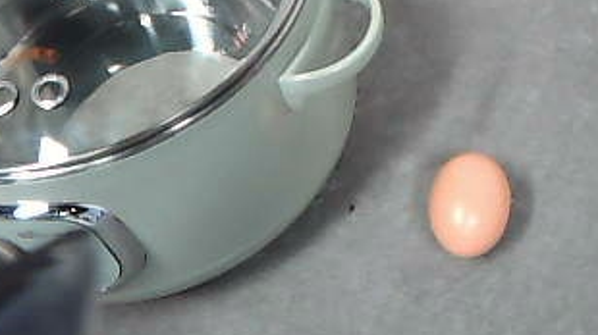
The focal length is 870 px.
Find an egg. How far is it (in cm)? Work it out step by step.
Location: (469, 201)
Opposite edges: (469, 153), (469, 257)
Size in pixels = 257 − 153 = 104 px
True size ≈ 5.4 cm
Depth = focal length × true size / size in pixels = 870 × 5.4 / 104 = 45.2 cm
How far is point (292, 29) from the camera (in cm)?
40.6
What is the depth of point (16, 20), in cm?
48.9
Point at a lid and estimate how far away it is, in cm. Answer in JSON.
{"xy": [78, 2], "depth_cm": 50.4}
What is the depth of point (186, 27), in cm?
53.5
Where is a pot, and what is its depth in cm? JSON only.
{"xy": [99, 47], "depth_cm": 52.4}
